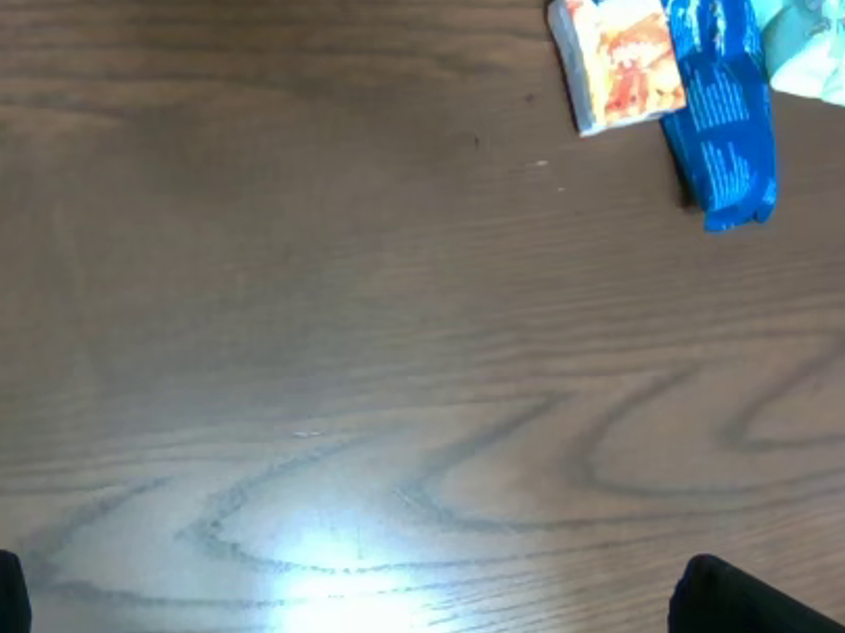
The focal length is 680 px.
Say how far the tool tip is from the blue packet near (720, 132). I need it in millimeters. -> Roughly 371 millimeters
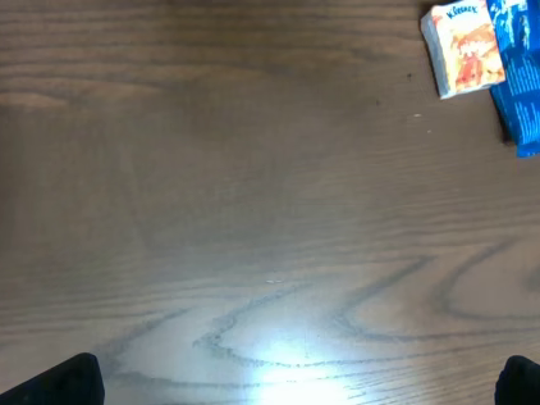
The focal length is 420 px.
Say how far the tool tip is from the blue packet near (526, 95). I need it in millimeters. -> Roughly 372 millimeters
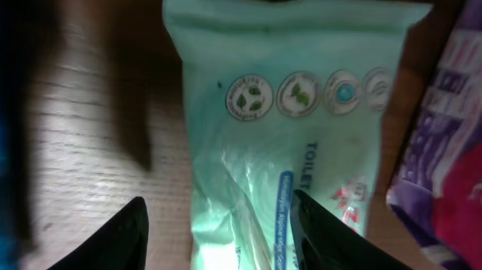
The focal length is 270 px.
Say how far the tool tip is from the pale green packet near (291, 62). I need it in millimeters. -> Roughly 64 millimeters
